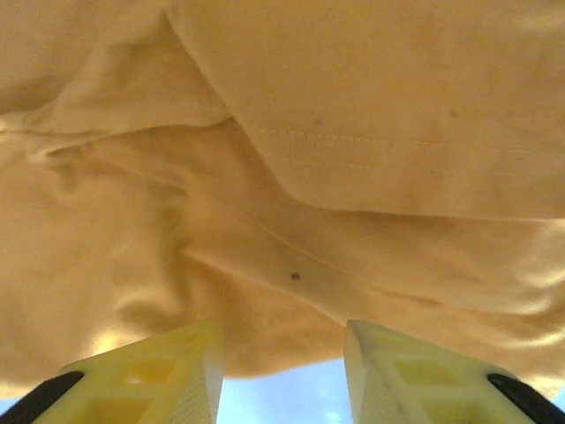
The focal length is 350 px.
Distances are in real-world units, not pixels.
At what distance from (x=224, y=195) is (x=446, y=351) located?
0.082 m

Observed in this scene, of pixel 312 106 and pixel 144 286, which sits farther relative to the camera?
pixel 144 286

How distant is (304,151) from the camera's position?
111 millimetres

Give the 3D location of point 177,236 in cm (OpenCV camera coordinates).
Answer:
(-3.8, 0.9, 12.8)

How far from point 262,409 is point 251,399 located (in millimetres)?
10

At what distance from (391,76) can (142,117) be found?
0.077m

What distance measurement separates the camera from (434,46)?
101 mm

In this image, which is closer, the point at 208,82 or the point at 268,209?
the point at 208,82

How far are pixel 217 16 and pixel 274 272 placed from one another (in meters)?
0.087

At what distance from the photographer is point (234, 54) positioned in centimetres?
10.0

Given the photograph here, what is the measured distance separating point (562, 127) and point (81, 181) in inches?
6.16

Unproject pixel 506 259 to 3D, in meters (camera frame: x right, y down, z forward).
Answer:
(0.081, 0.017, 0.123)

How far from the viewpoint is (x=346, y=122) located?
0.108 m

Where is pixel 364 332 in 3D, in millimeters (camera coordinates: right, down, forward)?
(19, 28, 81)

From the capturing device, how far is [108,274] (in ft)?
0.441

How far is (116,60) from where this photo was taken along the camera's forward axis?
0.100 m

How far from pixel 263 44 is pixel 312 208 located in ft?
0.182

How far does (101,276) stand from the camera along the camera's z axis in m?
0.135

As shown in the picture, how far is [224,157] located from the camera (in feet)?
0.378

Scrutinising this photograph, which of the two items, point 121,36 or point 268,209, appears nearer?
point 121,36

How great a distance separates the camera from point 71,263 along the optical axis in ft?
0.435
